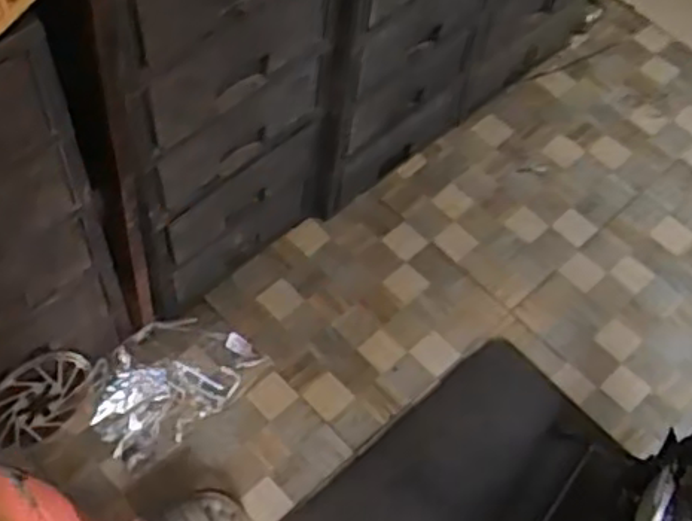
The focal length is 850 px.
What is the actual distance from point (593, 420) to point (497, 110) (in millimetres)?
705

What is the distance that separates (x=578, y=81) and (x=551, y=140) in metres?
0.185

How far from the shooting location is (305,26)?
48.29 inches

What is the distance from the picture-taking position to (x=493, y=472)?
4.599 feet

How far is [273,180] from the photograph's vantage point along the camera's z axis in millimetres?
1432

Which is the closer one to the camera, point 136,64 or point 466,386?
point 136,64

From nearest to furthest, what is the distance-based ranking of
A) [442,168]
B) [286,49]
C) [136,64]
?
[136,64], [286,49], [442,168]

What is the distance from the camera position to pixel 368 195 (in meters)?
1.720

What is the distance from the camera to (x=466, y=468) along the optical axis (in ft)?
4.640

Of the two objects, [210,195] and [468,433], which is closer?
[210,195]

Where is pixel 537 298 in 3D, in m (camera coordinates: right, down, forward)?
(0.360, 0.072, 1.634)

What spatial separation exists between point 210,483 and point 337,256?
0.494m

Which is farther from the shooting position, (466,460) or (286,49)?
(466,460)

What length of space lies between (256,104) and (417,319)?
527 mm

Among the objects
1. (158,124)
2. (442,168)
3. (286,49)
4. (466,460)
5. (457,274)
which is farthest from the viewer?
(442,168)

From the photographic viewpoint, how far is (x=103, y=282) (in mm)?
1284

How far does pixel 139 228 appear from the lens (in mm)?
1247

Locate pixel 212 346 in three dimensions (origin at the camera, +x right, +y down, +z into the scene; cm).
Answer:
(-23.6, 15.0, 148.0)

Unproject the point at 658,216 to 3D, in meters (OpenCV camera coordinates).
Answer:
(0.617, -0.086, 1.743)

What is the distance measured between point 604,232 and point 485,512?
64.4cm

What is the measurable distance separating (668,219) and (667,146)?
0.182 metres

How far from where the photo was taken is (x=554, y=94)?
1889 millimetres

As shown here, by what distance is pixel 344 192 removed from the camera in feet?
5.501
